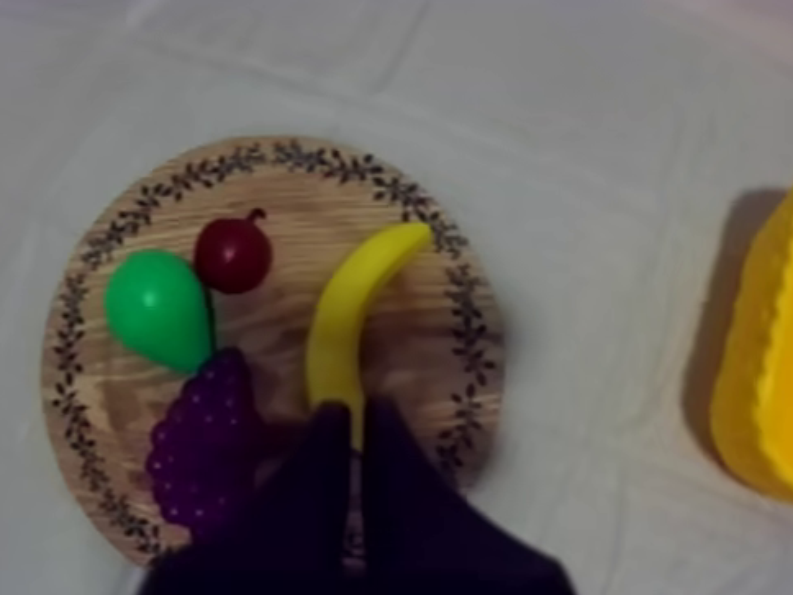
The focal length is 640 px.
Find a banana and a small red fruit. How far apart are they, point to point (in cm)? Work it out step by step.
Banana: at (387, 251), depth ≈ 37.3 cm
Small red fruit: at (233, 253), depth ≈ 36.8 cm
Difference in the image plane ≈ 9.0 cm
Depth difference = 37.3 - 36.8 = 0.5 cm
Straight-line distance = sqrt(difference in the image plane^2 + depth difference^2) = sqrt(9.0^2 + 0.5^2) = 9.0 cm
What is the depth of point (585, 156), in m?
0.425
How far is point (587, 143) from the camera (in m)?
0.427
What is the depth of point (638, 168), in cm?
42.4
